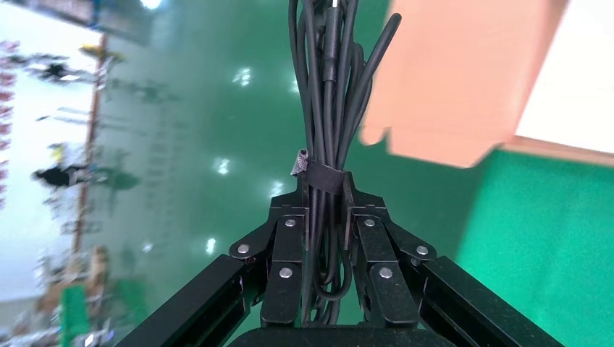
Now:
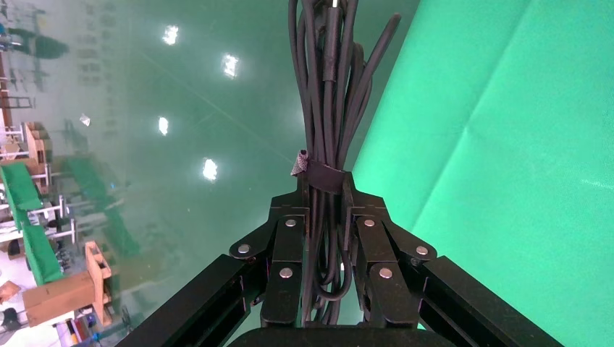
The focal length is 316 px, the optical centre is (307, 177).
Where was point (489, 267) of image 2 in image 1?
out of view
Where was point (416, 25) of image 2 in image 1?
[472, 213]
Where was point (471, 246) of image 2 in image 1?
out of view
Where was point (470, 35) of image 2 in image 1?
[520, 224]
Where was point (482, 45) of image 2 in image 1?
[532, 234]
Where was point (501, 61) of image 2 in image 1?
[552, 247]
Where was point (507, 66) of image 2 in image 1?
[559, 251]
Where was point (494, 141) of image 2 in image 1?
[565, 316]
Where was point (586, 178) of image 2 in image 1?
out of view
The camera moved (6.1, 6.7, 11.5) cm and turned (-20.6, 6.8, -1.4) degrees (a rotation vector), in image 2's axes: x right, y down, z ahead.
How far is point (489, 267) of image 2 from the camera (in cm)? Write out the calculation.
In image 1: out of view, so can't triangulate
Depth: about 37.8 cm
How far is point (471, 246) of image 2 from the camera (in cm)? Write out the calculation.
In image 1: out of view, so can't triangulate
Depth: about 38.7 cm
